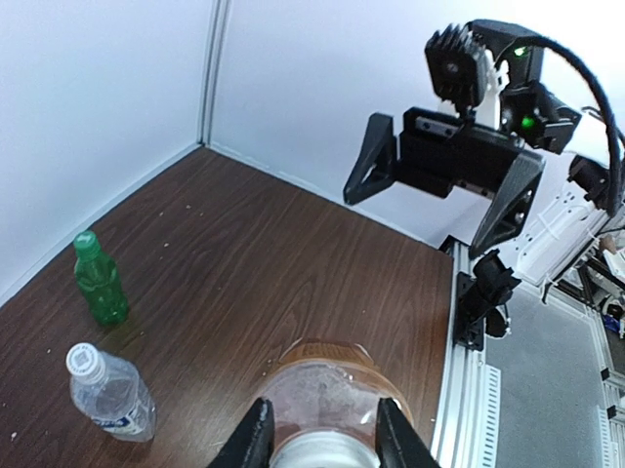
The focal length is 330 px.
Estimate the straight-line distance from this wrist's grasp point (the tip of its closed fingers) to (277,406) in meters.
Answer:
0.017

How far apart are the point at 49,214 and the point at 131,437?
15.85 inches

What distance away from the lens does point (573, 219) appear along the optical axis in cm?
43.1

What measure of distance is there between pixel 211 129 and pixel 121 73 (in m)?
0.367

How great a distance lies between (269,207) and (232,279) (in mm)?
211

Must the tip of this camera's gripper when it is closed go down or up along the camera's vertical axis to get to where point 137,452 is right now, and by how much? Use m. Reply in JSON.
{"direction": "down", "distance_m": 0.206}

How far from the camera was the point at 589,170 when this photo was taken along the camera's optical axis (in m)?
0.394

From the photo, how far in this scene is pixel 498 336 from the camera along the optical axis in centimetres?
59.9

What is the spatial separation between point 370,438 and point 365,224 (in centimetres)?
66.5

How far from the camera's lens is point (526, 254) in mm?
490

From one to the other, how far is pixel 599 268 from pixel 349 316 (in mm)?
1091

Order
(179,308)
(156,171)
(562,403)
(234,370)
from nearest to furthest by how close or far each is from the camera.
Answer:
(234,370)
(179,308)
(562,403)
(156,171)

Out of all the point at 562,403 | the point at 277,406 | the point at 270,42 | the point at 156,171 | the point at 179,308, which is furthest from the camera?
the point at 156,171

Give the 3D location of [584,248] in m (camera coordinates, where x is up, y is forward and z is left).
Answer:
(-0.010, 0.635, -0.651)

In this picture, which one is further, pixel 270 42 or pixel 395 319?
pixel 270 42

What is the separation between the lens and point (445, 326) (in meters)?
0.591

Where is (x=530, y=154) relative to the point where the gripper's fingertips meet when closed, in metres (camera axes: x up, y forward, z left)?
(0.114, 0.095, -0.142)

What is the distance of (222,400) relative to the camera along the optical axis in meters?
0.395

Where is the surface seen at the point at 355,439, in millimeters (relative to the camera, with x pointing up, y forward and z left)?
(-57, 85, -10)

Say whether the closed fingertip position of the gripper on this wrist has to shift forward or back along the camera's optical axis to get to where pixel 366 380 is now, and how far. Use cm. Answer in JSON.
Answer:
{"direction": "forward", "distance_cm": 1.9}

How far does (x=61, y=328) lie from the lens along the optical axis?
0.379m

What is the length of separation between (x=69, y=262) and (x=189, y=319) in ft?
0.829

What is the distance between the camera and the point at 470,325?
1.931 feet

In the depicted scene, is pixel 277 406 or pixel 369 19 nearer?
pixel 277 406

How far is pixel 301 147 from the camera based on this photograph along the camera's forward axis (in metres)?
0.780

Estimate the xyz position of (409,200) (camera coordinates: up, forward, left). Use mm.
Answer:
(105, 768, -212)

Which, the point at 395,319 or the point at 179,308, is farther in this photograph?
the point at 395,319
